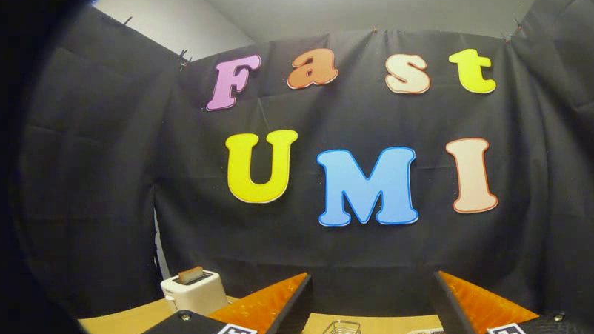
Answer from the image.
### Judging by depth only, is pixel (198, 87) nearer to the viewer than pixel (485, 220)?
no

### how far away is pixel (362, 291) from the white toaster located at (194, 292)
21.1in

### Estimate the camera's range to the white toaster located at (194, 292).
22.4in

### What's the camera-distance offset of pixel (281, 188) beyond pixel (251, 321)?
30.8in

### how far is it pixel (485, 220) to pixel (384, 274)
15.5in

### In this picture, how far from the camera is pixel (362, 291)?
26.8in

